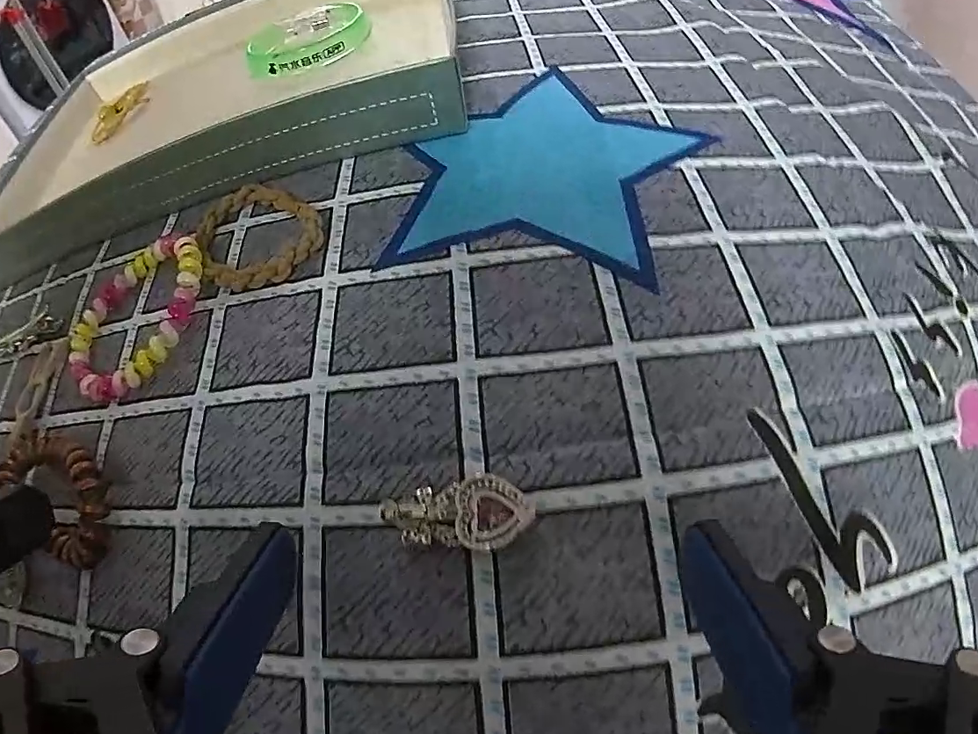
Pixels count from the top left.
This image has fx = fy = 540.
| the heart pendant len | 0.03 m |
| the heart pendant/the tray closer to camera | the heart pendant |
